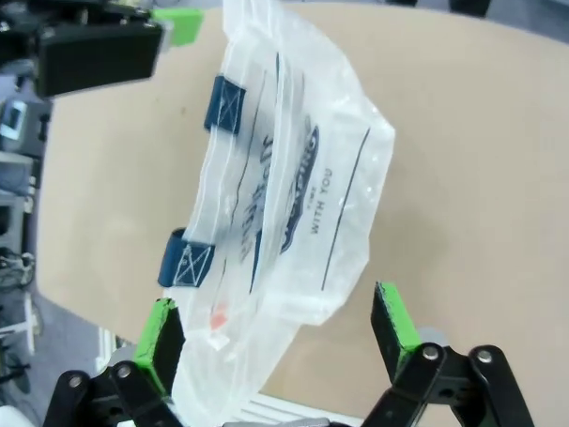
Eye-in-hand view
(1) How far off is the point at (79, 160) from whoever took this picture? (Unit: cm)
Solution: Close to 58.0 centimetres.
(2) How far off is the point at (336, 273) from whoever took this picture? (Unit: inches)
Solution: That's 17.3 inches.
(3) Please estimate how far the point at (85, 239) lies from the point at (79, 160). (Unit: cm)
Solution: Somewhere around 15.8 centimetres.
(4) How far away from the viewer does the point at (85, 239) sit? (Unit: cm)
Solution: The depth is 56.8 centimetres.
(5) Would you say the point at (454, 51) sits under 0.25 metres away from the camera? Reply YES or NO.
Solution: NO.
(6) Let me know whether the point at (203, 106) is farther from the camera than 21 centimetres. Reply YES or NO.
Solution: YES.
